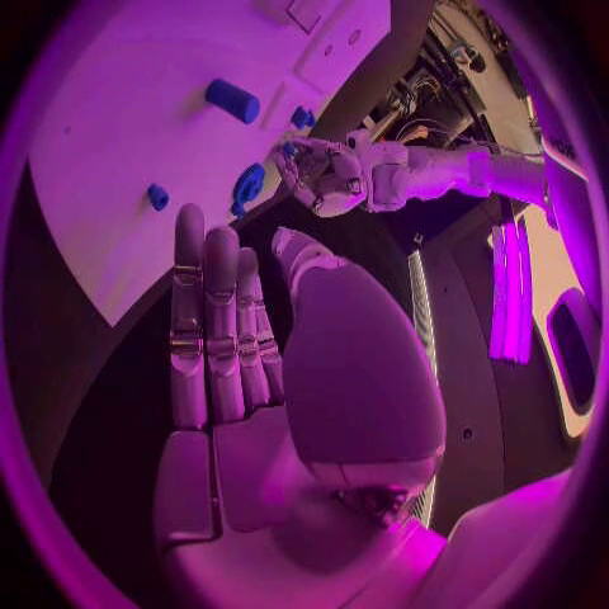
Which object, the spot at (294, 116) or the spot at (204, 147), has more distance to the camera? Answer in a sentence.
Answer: Of the spot at (294, 116) and the spot at (204, 147), the camera is farther from the spot at (294, 116).
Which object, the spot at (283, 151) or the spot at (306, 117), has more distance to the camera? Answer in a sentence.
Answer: Of the spot at (283, 151) and the spot at (306, 117), the camera is farther from the spot at (283, 151).
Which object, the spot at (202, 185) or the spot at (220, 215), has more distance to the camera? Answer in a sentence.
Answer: Of the spot at (202, 185) and the spot at (220, 215), the camera is farther from the spot at (220, 215).
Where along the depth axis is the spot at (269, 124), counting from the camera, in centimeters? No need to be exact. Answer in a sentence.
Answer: The spot at (269, 124) has a depth from the camera of 17 cm.
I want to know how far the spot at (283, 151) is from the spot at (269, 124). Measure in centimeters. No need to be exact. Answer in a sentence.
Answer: A string stretched from the spot at (283, 151) to the spot at (269, 124) would measure 8 cm.
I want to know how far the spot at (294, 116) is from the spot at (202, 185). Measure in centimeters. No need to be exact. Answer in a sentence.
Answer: A straight line from the spot at (294, 116) to the spot at (202, 185) would be 15 cm long.
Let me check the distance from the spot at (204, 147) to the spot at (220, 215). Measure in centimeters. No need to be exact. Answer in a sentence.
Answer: The segment joining the spot at (204, 147) and the spot at (220, 215) has a length of 13 cm.
